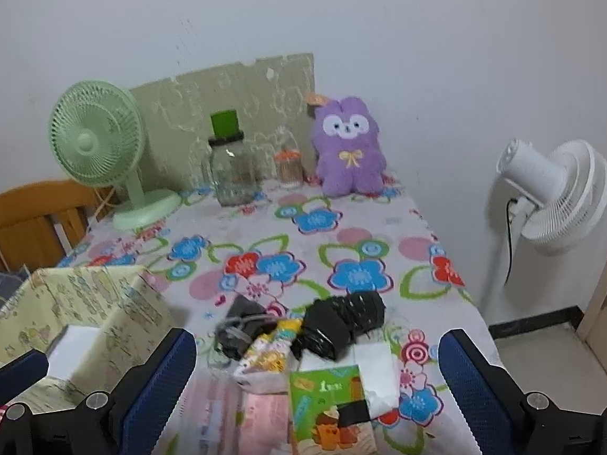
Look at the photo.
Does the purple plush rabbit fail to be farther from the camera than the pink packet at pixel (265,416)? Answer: No.
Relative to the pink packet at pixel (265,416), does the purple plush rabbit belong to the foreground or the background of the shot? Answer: The background.
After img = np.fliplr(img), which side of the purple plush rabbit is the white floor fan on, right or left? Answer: Left.
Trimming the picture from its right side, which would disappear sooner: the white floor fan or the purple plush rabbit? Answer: The white floor fan.
